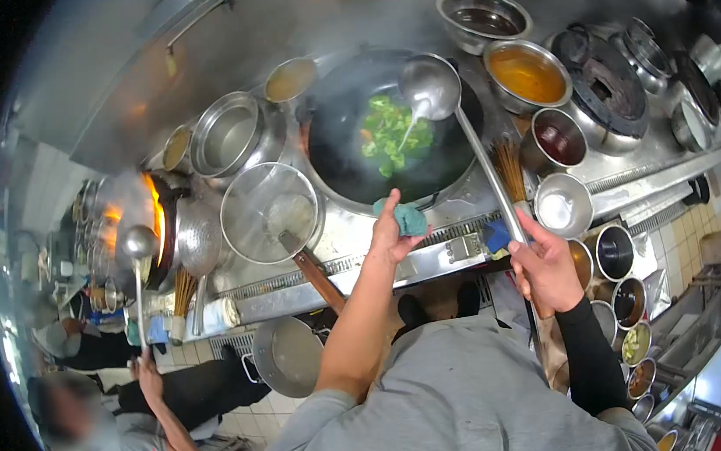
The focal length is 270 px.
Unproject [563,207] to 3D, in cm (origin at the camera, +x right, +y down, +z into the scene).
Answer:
(56.5, -5.8, 60.2)

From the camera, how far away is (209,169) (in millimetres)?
888

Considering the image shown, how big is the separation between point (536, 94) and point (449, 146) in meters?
0.36

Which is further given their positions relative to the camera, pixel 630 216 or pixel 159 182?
pixel 159 182

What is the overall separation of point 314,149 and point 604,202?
2.883 feet

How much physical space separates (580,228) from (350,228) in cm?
65.1

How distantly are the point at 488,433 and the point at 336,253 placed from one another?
654 mm

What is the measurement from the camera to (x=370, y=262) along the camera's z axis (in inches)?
18.56

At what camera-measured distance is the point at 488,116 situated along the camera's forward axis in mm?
752

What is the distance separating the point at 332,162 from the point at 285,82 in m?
0.42

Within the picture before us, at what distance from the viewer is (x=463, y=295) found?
53.58 inches

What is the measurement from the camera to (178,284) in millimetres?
830

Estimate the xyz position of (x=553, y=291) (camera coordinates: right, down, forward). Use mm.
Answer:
(239, 82, 268)

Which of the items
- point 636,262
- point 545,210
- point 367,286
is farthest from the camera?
point 636,262

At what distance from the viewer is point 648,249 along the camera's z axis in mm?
875

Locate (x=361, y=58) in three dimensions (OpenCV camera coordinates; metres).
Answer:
(-0.012, -0.491, 0.690)

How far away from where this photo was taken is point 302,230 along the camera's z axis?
80.2 centimetres

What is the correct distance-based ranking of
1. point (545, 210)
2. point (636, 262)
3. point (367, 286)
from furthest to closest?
point (636, 262), point (545, 210), point (367, 286)

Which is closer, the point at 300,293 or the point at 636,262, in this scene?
the point at 300,293

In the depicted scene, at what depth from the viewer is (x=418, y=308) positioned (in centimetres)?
141.8

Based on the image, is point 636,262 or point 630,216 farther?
point 636,262

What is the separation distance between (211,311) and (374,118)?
76.3 cm

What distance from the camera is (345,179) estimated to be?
0.68 meters
